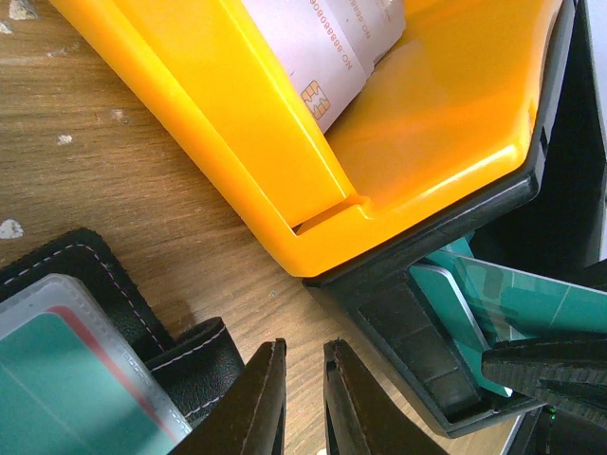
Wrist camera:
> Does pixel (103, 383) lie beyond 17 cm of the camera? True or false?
false
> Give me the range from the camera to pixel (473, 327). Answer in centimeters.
11.9
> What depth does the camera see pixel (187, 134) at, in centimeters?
8.0
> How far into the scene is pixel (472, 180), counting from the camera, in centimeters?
9.3
